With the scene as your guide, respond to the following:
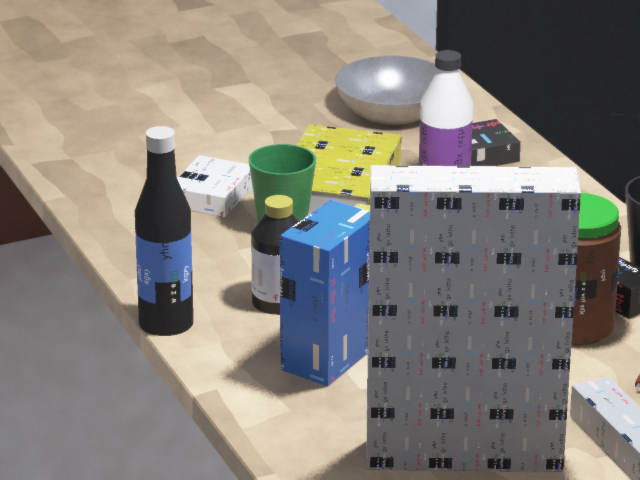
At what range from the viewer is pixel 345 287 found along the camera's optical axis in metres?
2.461

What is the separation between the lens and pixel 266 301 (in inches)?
102.87

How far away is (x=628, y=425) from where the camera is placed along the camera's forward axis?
2355 millimetres

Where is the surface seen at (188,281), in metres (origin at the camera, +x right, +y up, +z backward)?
(-0.142, -0.045, -2.562)

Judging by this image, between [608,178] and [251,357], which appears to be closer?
[251,357]

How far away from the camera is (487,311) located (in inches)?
89.07

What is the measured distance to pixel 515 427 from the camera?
7.628 ft

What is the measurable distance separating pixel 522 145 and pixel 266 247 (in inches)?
20.85

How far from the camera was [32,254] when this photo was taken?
4020 millimetres

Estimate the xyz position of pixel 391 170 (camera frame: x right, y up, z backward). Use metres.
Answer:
(0.067, 0.065, -2.238)

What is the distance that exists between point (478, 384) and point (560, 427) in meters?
0.095

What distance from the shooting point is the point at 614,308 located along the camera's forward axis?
8.419ft

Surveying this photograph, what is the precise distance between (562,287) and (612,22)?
181.7 centimetres

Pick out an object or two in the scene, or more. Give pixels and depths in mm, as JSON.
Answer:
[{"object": "bowl", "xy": [385, 87], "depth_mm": 3106}, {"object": "cup", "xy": [283, 176], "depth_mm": 2715}]

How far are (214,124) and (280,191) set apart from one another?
337 millimetres

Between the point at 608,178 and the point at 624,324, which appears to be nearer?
the point at 624,324

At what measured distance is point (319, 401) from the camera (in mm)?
2462

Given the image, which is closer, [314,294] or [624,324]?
[314,294]
